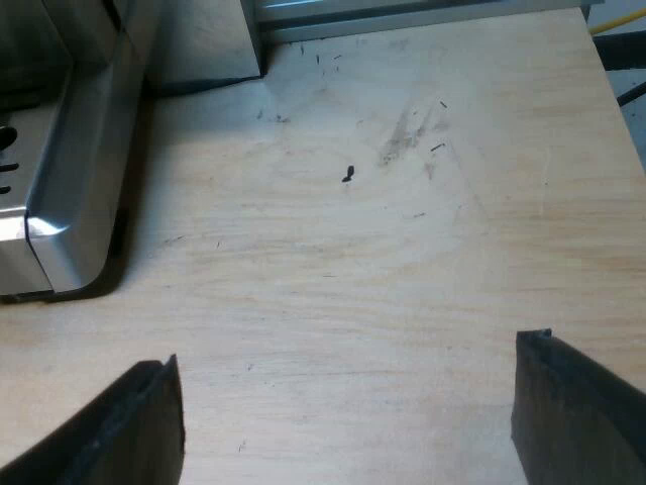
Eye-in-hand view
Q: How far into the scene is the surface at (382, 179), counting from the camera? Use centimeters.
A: 36.2 centimeters
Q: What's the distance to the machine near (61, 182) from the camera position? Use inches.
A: 12.5 inches
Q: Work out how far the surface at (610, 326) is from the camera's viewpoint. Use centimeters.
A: 29.0 centimeters
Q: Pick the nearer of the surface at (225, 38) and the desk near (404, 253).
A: the desk near (404, 253)
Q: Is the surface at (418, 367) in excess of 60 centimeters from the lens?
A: nope
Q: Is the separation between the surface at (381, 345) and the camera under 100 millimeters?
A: nope
